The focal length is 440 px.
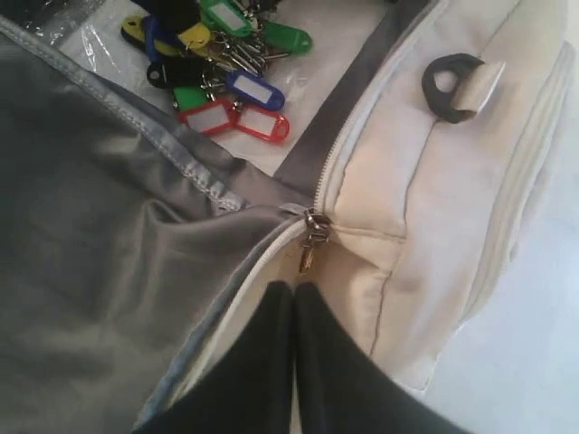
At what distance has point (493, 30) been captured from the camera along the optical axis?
0.251 meters

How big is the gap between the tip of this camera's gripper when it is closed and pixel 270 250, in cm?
8.3

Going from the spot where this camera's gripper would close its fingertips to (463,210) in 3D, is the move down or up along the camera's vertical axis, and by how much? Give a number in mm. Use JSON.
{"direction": "up", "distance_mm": 29}

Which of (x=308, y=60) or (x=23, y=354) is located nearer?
(x=23, y=354)

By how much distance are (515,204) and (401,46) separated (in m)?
0.100

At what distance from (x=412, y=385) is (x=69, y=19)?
1.256ft

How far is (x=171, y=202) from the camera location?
281mm

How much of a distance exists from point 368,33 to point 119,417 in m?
0.327

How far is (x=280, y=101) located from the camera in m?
0.340

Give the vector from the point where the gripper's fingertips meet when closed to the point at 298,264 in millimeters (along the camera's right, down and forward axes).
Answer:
(4, 3, 128)

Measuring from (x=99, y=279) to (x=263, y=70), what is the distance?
0.197 meters

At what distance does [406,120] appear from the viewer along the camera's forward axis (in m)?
0.221

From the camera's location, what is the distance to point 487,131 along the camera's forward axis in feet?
0.732

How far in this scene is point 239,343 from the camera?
8.6 cm

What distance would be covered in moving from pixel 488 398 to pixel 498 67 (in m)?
0.248

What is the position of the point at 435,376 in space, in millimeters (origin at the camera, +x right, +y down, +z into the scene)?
(111, 135, 341)

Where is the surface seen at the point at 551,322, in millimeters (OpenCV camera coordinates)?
(213, 101, 366)

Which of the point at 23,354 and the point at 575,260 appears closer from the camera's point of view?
the point at 23,354

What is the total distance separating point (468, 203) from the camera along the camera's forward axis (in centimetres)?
19.8

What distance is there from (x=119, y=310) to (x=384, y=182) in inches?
7.09

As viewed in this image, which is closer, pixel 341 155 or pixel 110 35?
pixel 341 155

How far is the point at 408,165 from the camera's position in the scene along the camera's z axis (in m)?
0.205

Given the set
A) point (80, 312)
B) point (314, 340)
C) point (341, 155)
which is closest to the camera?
point (314, 340)

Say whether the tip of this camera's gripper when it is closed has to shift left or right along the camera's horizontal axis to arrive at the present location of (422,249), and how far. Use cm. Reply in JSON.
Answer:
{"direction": "right", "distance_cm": 5.4}

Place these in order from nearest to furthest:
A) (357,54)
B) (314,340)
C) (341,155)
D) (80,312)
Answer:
(314,340)
(341,155)
(80,312)
(357,54)

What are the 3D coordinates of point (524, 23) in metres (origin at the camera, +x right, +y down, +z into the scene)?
(0.131, -0.098, 0.251)

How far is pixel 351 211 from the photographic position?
0.197m
